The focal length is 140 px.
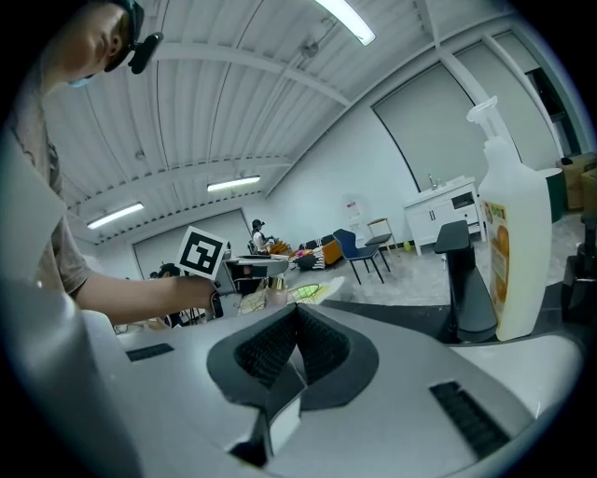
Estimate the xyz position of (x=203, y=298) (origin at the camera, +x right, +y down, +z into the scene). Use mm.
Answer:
(-152, 101, 195)

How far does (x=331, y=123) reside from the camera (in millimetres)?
2272

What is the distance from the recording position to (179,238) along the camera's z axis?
334.1cm

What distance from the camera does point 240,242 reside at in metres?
4.313

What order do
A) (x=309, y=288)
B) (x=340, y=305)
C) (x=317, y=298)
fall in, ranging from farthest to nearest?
(x=309, y=288) > (x=317, y=298) > (x=340, y=305)

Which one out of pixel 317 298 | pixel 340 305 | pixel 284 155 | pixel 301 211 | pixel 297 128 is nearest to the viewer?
pixel 340 305

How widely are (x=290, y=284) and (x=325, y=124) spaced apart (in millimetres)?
3423

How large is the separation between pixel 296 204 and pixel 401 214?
2659mm

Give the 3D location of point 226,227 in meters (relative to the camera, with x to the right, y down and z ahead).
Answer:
(-2.224, -0.277, 4.135)

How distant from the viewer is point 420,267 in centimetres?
144.9

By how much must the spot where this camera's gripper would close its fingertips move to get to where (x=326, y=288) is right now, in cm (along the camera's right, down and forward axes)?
(35.2, 57.6, 153.3)

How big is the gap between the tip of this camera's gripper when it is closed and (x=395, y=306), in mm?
341

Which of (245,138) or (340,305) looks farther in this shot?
(245,138)

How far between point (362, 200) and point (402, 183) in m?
0.808

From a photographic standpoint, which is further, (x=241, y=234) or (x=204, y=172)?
(x=241, y=234)

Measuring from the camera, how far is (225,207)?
4.086 metres

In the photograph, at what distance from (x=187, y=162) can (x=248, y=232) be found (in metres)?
2.853

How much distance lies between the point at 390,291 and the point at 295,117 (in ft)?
9.946

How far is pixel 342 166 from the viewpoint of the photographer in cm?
264.8

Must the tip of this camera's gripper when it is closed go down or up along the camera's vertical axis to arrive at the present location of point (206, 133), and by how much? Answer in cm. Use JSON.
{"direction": "up", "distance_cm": 156.9}

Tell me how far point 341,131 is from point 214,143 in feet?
7.789

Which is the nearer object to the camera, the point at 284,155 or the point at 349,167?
the point at 349,167

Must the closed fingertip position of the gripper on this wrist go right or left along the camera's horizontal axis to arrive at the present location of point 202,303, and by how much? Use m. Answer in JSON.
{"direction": "left", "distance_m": 0.148}

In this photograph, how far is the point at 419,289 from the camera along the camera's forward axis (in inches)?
44.69

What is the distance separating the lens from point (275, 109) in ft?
5.735

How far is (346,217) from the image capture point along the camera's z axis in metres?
2.976

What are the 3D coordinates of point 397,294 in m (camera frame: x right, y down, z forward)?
(1.076, 0.627, 1.268)
